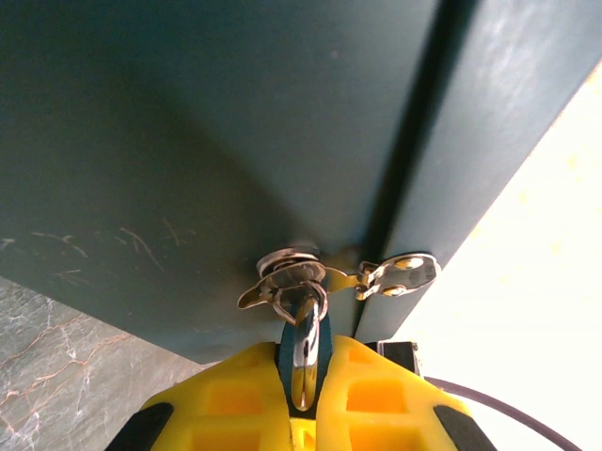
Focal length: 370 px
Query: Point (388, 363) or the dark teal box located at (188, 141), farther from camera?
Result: point (388, 363)
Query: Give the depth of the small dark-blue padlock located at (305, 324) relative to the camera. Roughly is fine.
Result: 7 centimeters
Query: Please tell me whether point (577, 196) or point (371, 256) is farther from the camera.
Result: point (577, 196)
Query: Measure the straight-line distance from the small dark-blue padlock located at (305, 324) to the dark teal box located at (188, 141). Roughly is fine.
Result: 4 centimeters
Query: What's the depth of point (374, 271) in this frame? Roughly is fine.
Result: 9 centimeters
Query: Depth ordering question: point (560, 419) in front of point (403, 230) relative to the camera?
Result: no
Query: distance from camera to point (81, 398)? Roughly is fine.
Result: 16 centimeters
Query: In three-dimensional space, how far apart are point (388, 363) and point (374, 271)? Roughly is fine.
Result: 2 centimeters
